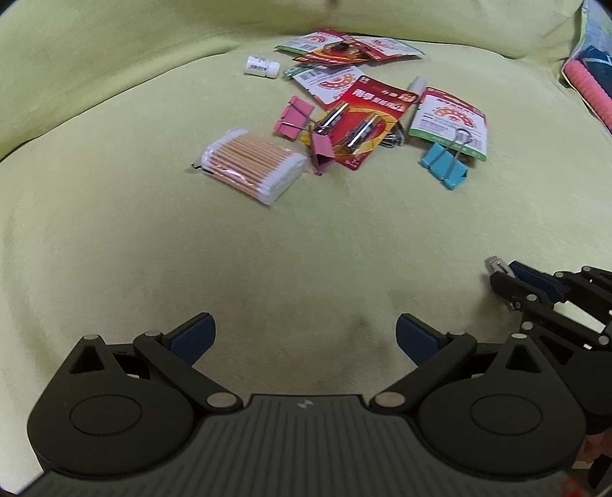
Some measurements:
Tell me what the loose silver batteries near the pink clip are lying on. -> The loose batteries are lying on a red and yellow packet.
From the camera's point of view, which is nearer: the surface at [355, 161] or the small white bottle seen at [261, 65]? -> surface at [355, 161]
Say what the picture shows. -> The picture shows a black robotic gripper facing a group of small household items on a pale yellow-green cloth.
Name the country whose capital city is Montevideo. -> Montevideo is the capital of Uruguay.
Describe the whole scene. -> A pale yellow-green cloth covers a soft surface, with colourful packets, loose batteries, binder clips, a small white cylinder and a clear pack of thin sticks gathered toward the top. A black gripper with two blue-tipped fingers reaches in from the bottom edge. Another black mechanical part is visible at the right.
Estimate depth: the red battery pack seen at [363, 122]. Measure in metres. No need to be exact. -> 0.23
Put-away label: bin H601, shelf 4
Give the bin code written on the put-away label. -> The bin code is H601.
